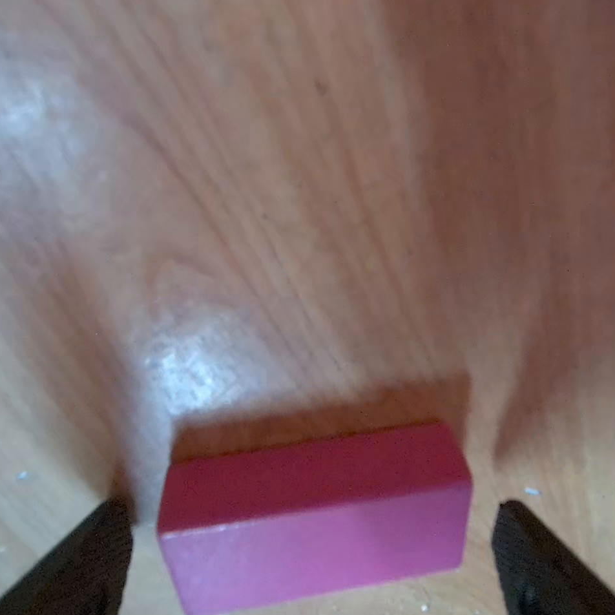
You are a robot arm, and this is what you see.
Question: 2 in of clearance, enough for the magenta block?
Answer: yep

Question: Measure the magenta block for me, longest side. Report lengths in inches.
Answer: 2.3 in

